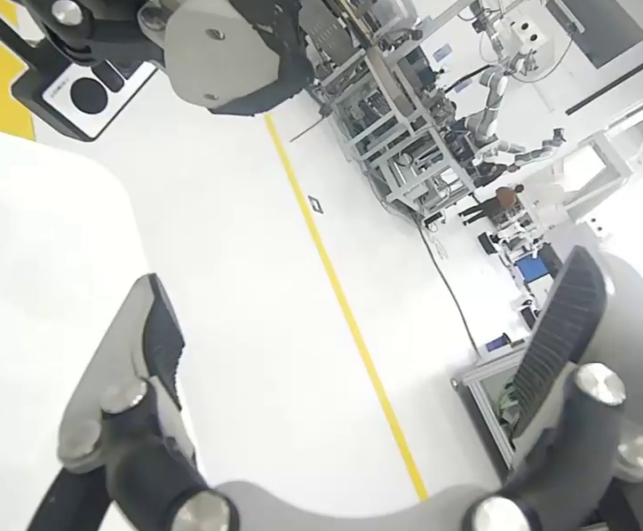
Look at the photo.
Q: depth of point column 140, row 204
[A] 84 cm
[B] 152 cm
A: B
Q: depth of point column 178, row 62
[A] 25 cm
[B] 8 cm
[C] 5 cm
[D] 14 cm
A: D
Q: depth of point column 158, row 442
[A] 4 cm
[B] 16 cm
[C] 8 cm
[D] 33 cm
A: C
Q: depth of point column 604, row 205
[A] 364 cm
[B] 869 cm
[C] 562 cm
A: C
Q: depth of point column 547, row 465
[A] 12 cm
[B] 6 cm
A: B
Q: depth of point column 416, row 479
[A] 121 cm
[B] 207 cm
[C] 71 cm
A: B
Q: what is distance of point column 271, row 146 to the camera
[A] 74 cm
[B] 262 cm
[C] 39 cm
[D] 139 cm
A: B
